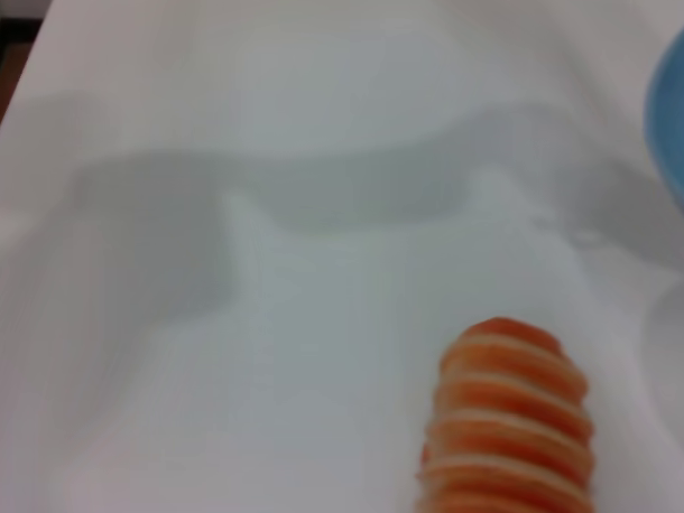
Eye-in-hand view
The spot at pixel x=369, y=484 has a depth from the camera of 26.5 centimeters.
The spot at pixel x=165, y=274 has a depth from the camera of 33.2 centimeters.
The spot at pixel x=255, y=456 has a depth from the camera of 27.0 centimeters.
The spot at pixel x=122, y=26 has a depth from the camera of 46.8 centimeters.
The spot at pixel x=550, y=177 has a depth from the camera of 39.7 centimeters.
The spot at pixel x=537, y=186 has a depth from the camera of 39.1 centimeters.
